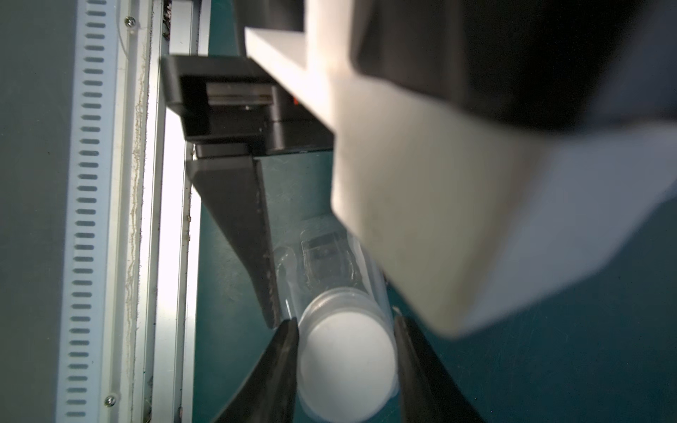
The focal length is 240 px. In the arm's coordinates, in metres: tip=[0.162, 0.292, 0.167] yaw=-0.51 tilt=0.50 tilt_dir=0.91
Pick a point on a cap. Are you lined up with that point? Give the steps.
Cap: pixel (348, 366)
Going straight down, the gripper lands at: (340, 333)
Error right in the picture ~ 0.002 m
Error up in the picture ~ -0.006 m
Picture right, in the arm's axes = (cos(yaw), sin(yaw)) = (cos(-0.51), sin(-0.51)) = (0.873, -0.488)
Picture up, in the arm's axes = (-sin(yaw), cos(yaw)) = (0.488, 0.873)
Move = error right * picture right + error up * picture up = 0.002 * (0.873, -0.488) + (-0.006) * (0.488, 0.873) = (-0.001, -0.006) m
Goal = tip + move = (0.162, 0.292) + (-0.001, -0.006) = (0.161, 0.286) m
Length of the move = sqrt((-0.001)**2 + (-0.006)**2) = 0.006 m
Lined up (within 0.02 m)? 0.006 < 0.02, so yes
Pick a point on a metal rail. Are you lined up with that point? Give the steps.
Metal rail: pixel (171, 220)
Going straight down, the gripper lands at: (340, 333)
Error right in the picture ~ -0.163 m
Error up in the picture ~ 0.033 m
Picture right, in the arm's axes = (cos(yaw), sin(yaw)) = (cos(-0.51), sin(-0.51)) = (0.873, -0.488)
Picture up, in the arm's axes = (-sin(yaw), cos(yaw)) = (0.488, 0.873)
Move = error right * picture right + error up * picture up = -0.163 * (0.873, -0.488) + 0.033 * (0.488, 0.873) = (-0.126, 0.108) m
Goal = tip + move = (0.162, 0.292) + (-0.126, 0.108) = (0.036, 0.400) m
Length of the move = sqrt((-0.126)**2 + 0.108**2) = 0.166 m
Lined up (within 0.02 m)? 0.166 >= 0.02, so no
